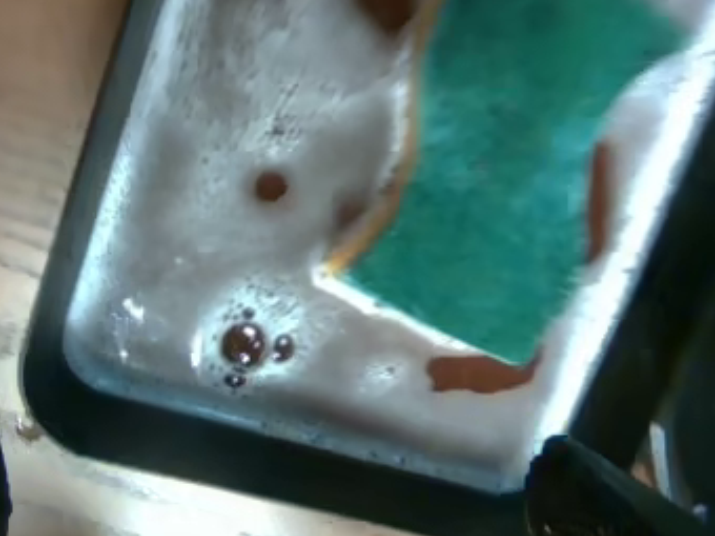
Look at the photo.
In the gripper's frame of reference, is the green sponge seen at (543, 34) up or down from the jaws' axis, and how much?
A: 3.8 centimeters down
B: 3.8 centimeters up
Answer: B
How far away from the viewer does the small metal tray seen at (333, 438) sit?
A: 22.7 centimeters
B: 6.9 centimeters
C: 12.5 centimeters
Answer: A
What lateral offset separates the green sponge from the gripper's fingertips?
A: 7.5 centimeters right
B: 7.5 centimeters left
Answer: A
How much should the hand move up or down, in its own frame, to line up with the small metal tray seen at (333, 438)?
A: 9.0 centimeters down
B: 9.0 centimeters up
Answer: A
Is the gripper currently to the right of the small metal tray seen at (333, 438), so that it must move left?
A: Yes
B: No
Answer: B
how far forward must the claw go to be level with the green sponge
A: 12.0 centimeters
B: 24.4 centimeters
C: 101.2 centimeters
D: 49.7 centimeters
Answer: A
